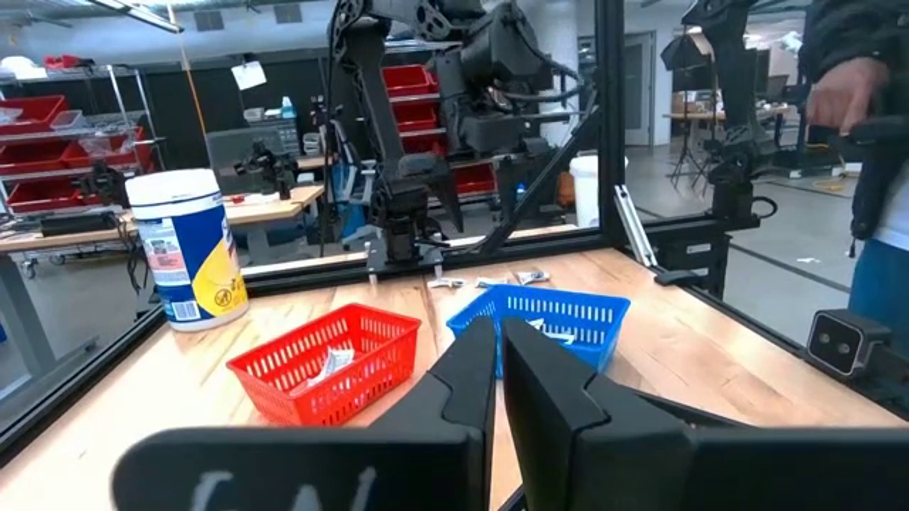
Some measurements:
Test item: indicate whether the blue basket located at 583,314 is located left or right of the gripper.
right
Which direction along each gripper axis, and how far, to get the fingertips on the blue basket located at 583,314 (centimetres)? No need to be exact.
right 12, down 16 and forward 33
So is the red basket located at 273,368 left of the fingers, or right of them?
left
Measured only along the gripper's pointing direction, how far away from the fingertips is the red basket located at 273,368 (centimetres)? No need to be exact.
28
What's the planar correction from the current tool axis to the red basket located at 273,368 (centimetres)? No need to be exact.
left 19 and down 19
